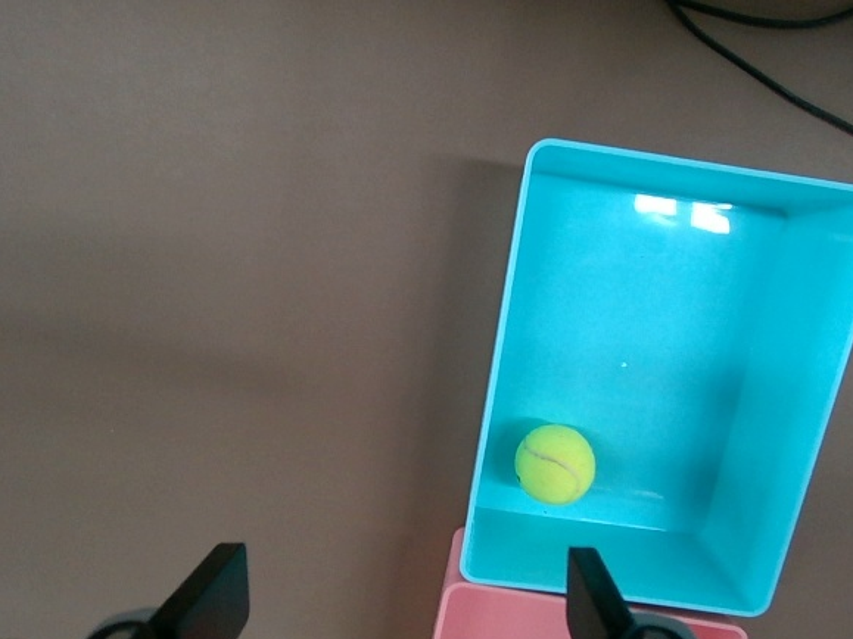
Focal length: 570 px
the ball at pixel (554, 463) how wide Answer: 65 mm.
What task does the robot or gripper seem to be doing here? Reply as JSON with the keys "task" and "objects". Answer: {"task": "picking up or placing a ball in a bin", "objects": ["tennis ball", "blue bin", "pink bin"]}
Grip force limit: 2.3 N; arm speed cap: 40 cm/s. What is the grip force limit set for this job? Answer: 2.3 N
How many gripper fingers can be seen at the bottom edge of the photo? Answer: Two gripper fingers can be seen.
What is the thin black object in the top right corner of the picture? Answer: It is a black cable.
